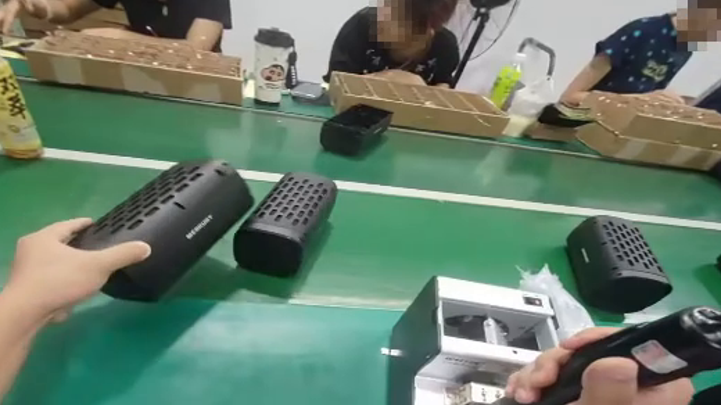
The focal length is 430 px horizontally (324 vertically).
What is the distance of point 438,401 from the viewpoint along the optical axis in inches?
14.38

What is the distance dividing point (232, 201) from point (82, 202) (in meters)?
0.309

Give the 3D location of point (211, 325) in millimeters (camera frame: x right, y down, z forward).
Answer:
(-182, 190, 486)

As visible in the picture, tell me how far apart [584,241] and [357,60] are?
1100mm

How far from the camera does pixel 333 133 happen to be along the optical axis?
1.081 m

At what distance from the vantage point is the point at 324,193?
0.691 meters

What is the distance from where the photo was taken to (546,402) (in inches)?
10.69

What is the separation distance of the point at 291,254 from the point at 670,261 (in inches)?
34.98

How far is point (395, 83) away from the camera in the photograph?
148.5 centimetres

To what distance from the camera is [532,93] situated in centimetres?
140.2

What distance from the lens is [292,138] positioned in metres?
1.316

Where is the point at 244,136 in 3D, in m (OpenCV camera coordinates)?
(-0.316, -0.218, 1.298)

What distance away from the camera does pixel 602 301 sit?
2.240ft

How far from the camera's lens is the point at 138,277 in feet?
1.429

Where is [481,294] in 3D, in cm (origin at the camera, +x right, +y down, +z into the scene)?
(12.5, 12.1, 43.6)
